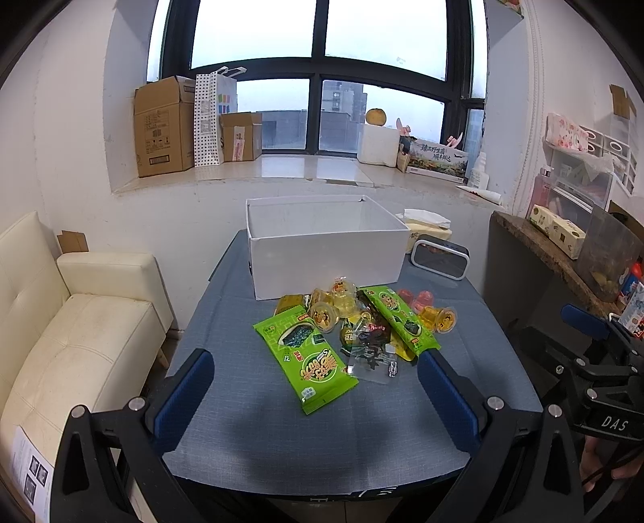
If the camera can't move and both are equally far away, which of the white box seen at (305, 242) or the green pea snack packet seen at (314, 369) would need a more telephoto setting to fill the picture?
A) the green pea snack packet
B) the white box
A
For a close-range photo scan at the same distance, which of the white box seen at (305, 242) or the green pea snack packet seen at (314, 369) would take fewer shots to cover completely?
A) the green pea snack packet
B) the white box
A
